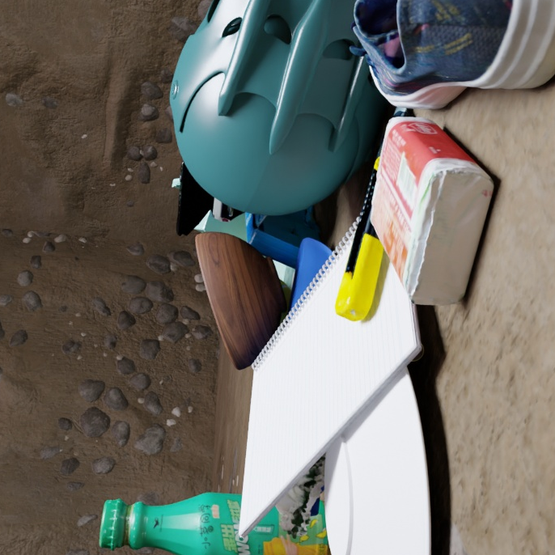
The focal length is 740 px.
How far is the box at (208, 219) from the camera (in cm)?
101.8
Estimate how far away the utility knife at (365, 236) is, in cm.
52.0
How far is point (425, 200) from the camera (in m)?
0.415
